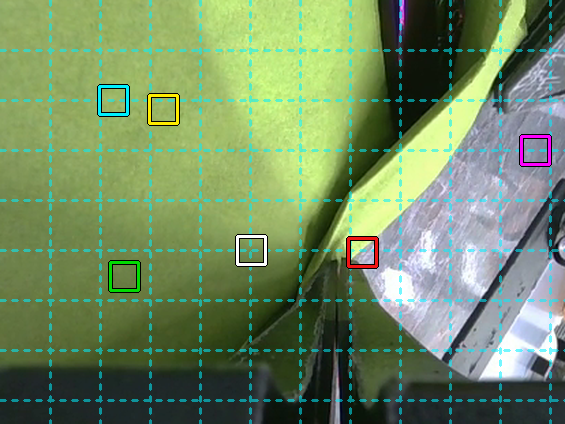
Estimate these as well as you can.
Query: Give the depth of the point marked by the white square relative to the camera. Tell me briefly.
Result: 12.1 cm or so.
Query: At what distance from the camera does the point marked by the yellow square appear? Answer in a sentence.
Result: That's 8.8 cm.
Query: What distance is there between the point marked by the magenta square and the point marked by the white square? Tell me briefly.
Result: 22.6 cm
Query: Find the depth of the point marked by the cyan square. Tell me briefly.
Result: Close to 8.1 cm.
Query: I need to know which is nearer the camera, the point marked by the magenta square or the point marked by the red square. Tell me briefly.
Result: The point marked by the red square.
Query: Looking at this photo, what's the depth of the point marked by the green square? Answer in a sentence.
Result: I'd say 9.7 cm.
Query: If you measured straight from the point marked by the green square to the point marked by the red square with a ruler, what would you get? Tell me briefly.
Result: approx 8.8 cm
